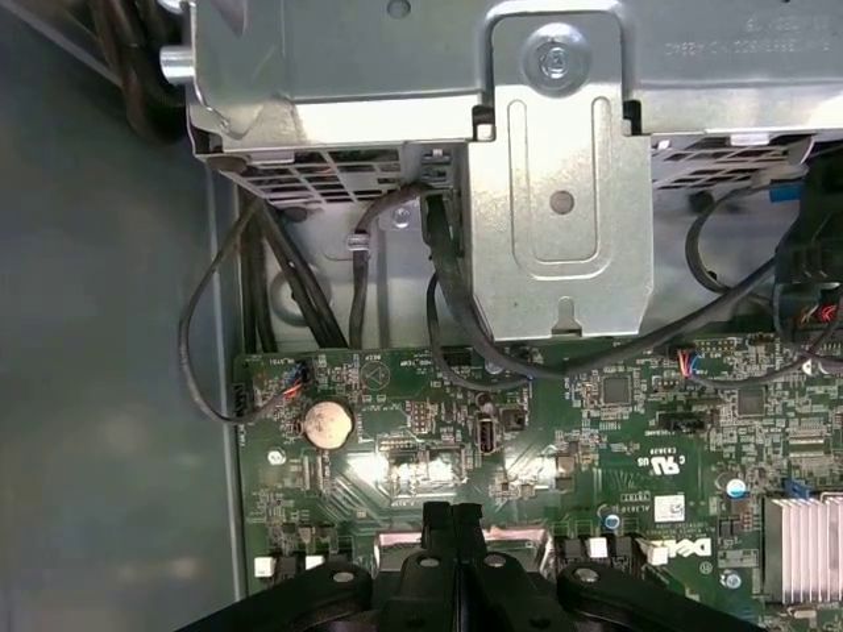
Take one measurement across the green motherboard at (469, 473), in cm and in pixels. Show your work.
True span ≈ 23.9 cm
Edge pixels: (240, 457), (802, 497)
Apparent span = √((802 - 240)² + (497 - 457)²) = 563 px
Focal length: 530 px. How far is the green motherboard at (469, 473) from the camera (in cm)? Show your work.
Distance = focal length × true span / apparent span = 530 × 23.9 / 563 = 22.5 cm
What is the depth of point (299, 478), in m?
0.224
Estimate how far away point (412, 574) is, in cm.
10.4
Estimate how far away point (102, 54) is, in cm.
14.0
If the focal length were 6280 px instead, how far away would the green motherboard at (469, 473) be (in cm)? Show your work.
Distance = focal length × true span / apparent span = 6280 × 23.9 / 563 = 266.6 cm
